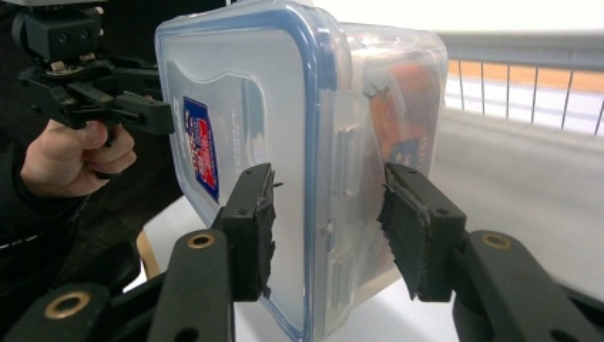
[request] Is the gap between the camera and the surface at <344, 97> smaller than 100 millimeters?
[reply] yes
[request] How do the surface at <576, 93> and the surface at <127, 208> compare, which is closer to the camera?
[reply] the surface at <576, 93>
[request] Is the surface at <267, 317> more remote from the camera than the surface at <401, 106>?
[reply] yes
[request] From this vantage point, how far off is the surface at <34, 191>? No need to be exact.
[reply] 303 millimeters
